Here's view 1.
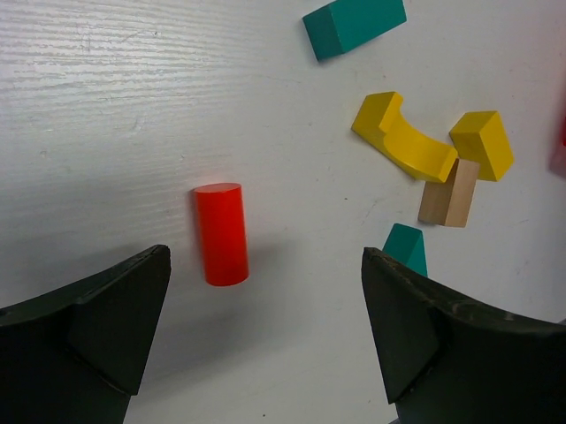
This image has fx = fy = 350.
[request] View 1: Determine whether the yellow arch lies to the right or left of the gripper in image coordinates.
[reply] Right.
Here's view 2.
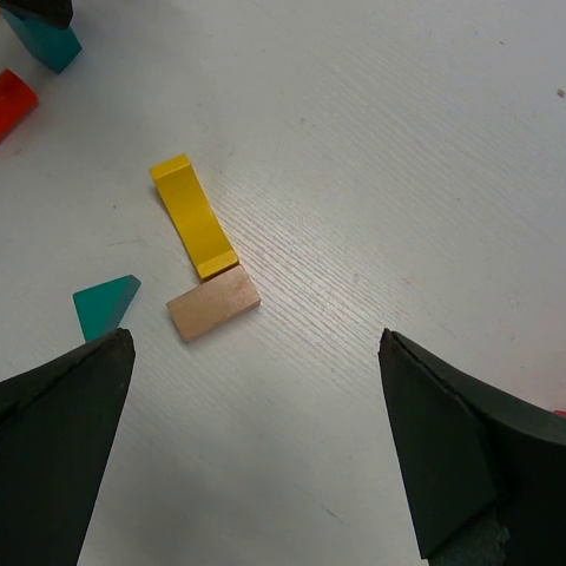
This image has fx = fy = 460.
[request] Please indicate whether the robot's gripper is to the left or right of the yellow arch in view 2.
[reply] Right.
